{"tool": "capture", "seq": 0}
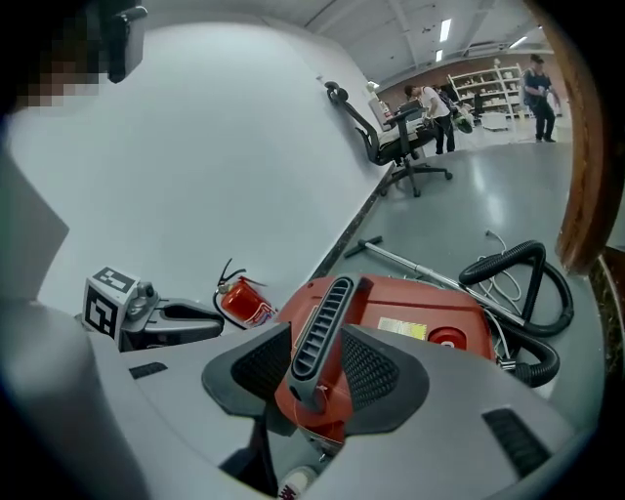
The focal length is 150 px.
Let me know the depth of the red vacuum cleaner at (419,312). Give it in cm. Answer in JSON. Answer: {"estimate_cm": 12.2}
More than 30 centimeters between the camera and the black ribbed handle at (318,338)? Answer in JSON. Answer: {"estimate": false}
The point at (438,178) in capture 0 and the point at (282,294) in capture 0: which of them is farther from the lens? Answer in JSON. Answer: {"estimate": "point at (438,178) in capture 0"}
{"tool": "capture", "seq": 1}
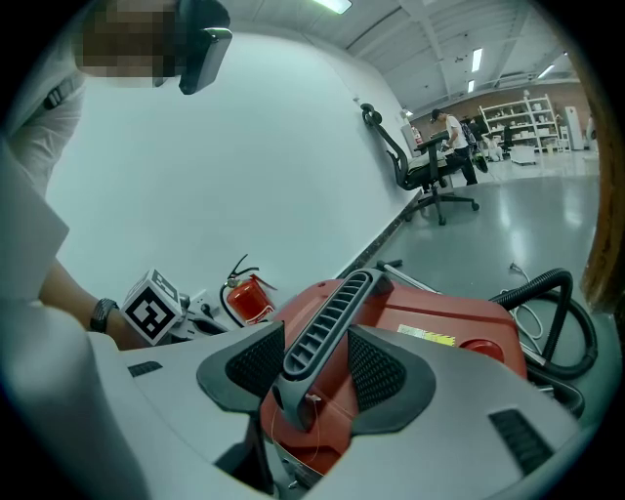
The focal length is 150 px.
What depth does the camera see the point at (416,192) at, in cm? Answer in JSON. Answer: {"estimate_cm": 168.5}
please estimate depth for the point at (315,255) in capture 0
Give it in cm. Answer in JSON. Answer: {"estimate_cm": 86.9}
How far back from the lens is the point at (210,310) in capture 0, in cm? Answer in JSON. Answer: {"estimate_cm": 19.8}
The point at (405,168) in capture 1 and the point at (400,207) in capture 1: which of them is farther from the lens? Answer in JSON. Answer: {"estimate": "point at (400,207) in capture 1"}
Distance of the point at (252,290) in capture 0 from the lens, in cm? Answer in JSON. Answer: {"estimate_cm": 52.1}
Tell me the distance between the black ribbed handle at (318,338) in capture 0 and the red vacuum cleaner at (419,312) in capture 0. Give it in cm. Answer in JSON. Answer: {"estimate_cm": 10.1}
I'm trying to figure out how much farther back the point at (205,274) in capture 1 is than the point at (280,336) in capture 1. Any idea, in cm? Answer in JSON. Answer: {"estimate_cm": 39.5}
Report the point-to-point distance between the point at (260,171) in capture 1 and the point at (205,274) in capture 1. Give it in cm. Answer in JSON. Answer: {"estimate_cm": 50.2}
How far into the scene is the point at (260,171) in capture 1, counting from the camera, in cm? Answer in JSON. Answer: {"estimate_cm": 60.5}
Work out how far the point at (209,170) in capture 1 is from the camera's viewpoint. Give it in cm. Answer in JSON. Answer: {"estimate_cm": 48.4}
